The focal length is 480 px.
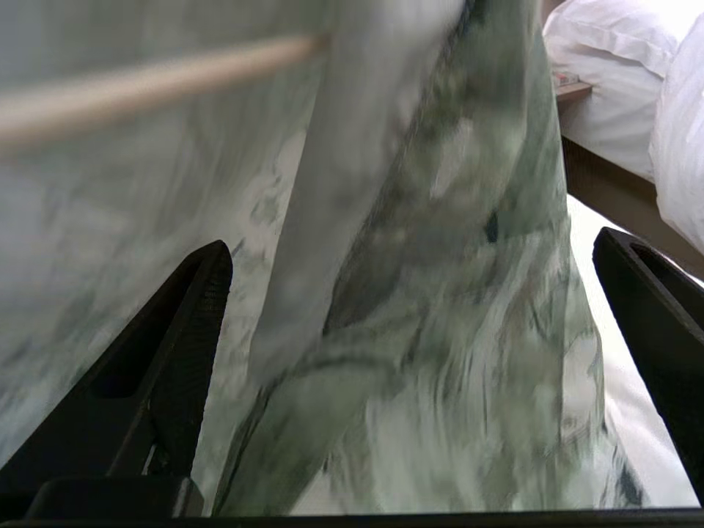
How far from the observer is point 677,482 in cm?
32.2

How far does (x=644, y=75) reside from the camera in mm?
1047

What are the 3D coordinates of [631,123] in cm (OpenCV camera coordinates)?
(68.4, -34.4, 114.1)

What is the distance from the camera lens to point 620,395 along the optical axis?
15.50 inches

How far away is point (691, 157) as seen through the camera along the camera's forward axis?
838 millimetres

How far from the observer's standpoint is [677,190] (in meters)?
0.874

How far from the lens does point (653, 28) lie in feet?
3.243

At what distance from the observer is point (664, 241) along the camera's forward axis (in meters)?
1.169

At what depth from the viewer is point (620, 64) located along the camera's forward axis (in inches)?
44.09

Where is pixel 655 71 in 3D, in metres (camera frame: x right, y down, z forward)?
(0.663, -0.420, 1.012)

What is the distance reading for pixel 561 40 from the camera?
1.320 m
